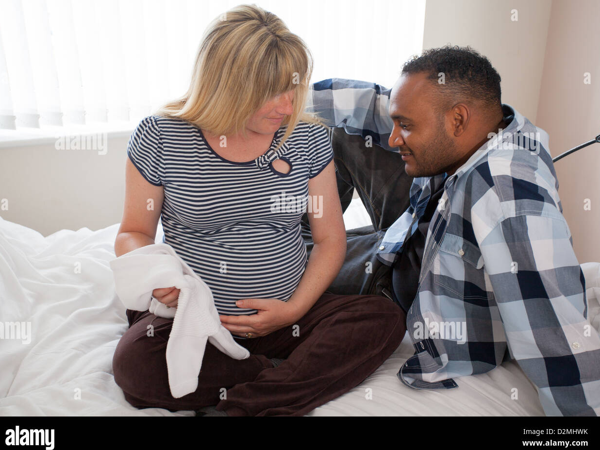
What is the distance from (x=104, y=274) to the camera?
53.2 inches

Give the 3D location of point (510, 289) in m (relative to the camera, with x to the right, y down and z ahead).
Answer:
(0.38, 0.12, 0.92)

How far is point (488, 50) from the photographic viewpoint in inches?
105

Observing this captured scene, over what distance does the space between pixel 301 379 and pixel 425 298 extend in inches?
13.1

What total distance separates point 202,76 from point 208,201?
261mm

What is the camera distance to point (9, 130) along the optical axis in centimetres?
195

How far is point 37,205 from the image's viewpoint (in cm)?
200

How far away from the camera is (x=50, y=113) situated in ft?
6.34

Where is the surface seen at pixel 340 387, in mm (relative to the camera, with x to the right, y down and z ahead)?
(80, 319, 991)

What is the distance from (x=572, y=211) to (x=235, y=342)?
1.95m

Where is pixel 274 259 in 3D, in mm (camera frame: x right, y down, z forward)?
(-58, 78, 1120)

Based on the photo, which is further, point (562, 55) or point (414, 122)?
point (562, 55)

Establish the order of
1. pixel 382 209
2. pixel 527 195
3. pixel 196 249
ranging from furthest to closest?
pixel 382 209
pixel 196 249
pixel 527 195

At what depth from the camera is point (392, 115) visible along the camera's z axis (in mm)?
1194

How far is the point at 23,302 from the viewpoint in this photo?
46.9 inches

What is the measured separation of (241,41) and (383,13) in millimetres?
1891

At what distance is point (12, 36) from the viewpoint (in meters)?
1.80

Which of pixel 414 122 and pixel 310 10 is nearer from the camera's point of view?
pixel 414 122

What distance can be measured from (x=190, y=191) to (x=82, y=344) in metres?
0.41

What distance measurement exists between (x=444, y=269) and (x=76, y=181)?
5.30ft

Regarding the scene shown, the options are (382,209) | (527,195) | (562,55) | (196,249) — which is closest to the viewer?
(527,195)

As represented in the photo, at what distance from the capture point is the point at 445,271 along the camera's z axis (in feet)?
3.52
